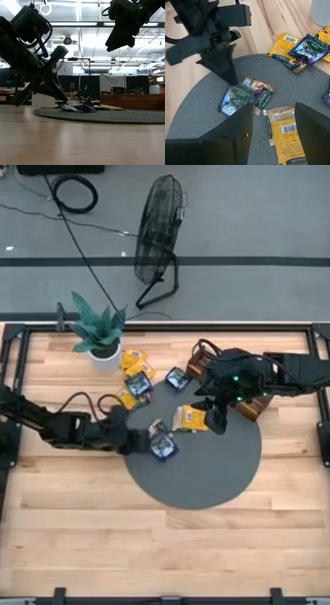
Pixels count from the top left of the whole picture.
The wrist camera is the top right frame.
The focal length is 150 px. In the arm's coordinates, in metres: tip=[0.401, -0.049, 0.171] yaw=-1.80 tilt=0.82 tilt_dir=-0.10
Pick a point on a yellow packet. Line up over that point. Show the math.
Yellow packet: at (284, 133)
Spot straight below the gripper: (280, 135)
Gap right in the image ~ 0.007 m
Gap up in the image ~ 0.004 m
Image right, in the arm's axes = (cos(yaw), sin(yaw)) = (cos(-1.80), sin(-1.80)) = (-0.227, -0.974)
Image up, in the arm's axes = (-sin(yaw), cos(yaw)) = (0.974, -0.227)
Move = gap right * image right + gap up * image up = 0.007 * (-0.227, -0.974) + 0.004 * (0.974, -0.227) = (0.002, -0.008) m
Goal = tip + move = (0.401, -0.049) + (0.002, -0.008) = (0.403, -0.057) m
Distance to move = sqrt(0.002**2 + (-0.008)**2) = 0.008 m
Lined up before the move (within 0.02 m)? 0.008 < 0.02, so yes
